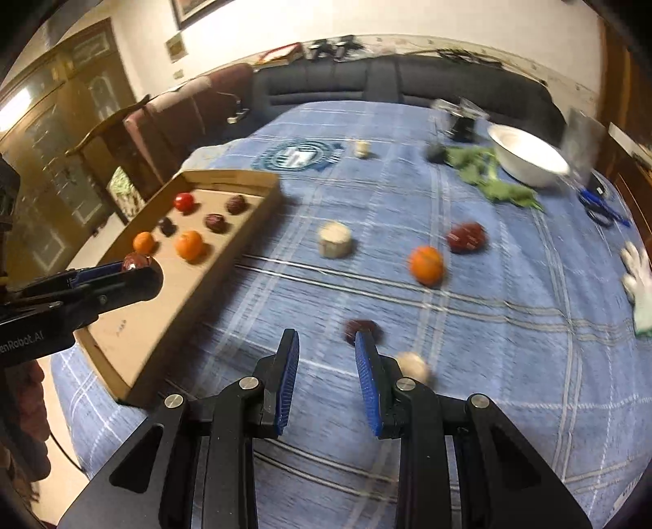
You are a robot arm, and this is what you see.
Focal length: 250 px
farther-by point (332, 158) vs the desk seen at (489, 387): 9 inches.
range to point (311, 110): 21 inches.
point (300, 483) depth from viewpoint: 5 inches.
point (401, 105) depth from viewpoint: 20 inches.
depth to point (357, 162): 14 inches.
